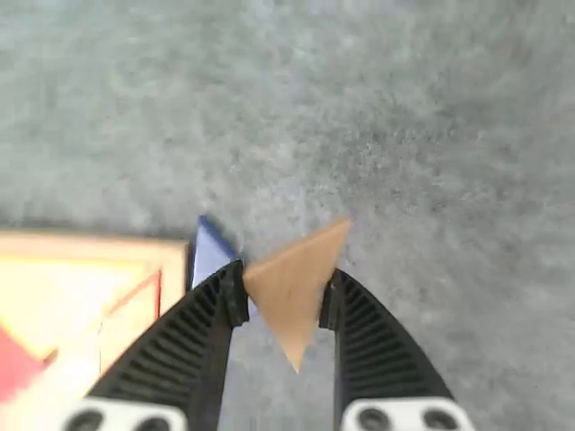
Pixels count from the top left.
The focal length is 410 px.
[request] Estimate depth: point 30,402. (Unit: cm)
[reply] Around 19.3 cm
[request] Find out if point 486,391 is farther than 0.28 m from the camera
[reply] No
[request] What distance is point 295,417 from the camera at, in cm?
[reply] Around 20.5 cm
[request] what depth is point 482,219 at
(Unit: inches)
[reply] Around 7.5 in
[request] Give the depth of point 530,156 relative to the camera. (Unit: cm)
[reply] Around 18.5 cm
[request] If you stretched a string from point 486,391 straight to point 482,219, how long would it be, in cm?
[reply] Around 9.0 cm
